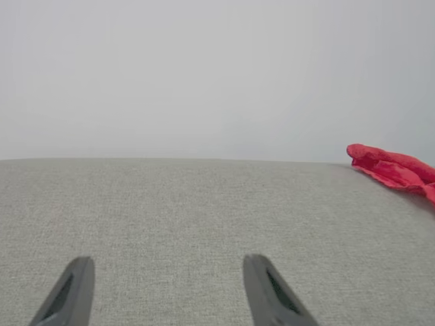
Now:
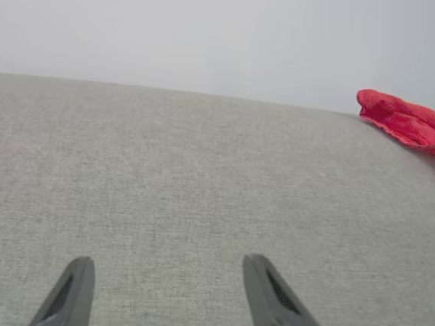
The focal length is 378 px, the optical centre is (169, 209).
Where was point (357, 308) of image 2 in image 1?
[346, 316]
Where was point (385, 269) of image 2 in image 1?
[368, 286]
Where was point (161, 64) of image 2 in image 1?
[182, 137]
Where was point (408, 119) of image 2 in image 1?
[391, 165]
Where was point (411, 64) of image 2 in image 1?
[399, 115]
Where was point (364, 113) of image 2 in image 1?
[355, 163]
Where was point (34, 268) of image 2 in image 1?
[105, 302]
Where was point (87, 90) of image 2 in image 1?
[126, 167]
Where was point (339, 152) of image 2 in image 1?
[332, 199]
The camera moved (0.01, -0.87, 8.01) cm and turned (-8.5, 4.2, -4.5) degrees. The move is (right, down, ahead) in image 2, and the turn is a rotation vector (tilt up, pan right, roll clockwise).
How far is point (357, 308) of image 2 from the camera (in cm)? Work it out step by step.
In image 1: (346, 316)
Lens distortion: small
With the camera's turn undone = (346, 316) rotated by (8.5, -4.2, 4.5) degrees = (302, 267)
Shift in x = 302 − 357 = -55 px
Pixels from centre = 302 − 169 = 133 px
Depth = (focal length × move right − pixels from centre × move ahead) / shift = (378 × 0.01 − 133 × 8.01) / (-55) = (3.78 − 1065.33) / (-55) = -1061.55 / (-55) = 19.3 cm
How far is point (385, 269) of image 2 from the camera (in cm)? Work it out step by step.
In image 1: (368, 286)
Lens distortion: small
With the camera's turn undone = (368, 286) rotated by (8.5, -4.2, 4.5) degrees = (326, 241)
Shift in x = 326 − 385 = -59 px
Pixels from centre = 326 − 169 = 157 px
Depth = (focal length × move right − pixels from centre × move ahead) / shift = (378 × 0.01 − 157 × 8.01) / (-59) = (3.78 − 1257.57) / (-59) = -1253.79 / (-59) = 21.3 cm
